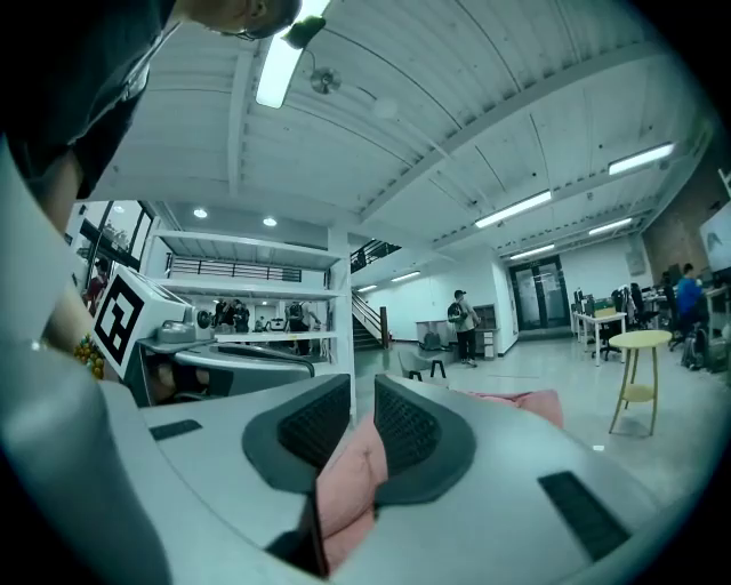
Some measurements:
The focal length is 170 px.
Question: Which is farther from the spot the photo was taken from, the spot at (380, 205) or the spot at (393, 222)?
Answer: Farther: the spot at (393, 222)

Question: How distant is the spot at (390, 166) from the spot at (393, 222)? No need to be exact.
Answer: About 1.3 m apart.

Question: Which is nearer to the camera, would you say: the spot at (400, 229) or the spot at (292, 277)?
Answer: That's the spot at (400, 229).

